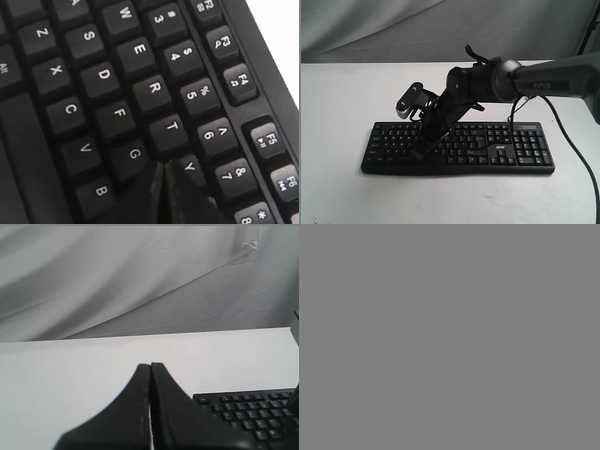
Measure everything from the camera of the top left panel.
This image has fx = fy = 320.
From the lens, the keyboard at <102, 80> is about 13.7 cm away.
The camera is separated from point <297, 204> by 12.6 cm.
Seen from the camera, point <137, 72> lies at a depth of 13.7 cm.
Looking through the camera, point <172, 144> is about 13.1 cm away.
